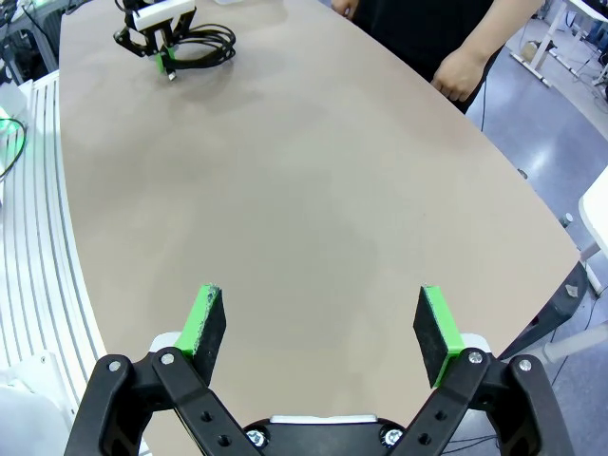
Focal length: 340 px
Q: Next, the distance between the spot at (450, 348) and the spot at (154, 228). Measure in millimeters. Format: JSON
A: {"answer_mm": 348}
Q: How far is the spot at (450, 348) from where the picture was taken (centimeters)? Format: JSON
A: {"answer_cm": 9.7}
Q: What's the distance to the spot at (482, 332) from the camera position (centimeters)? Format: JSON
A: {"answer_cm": 33.6}
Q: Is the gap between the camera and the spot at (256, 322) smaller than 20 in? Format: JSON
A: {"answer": true}
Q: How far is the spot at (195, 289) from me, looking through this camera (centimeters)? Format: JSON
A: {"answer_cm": 33.7}
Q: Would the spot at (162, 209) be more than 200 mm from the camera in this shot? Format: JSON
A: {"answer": true}
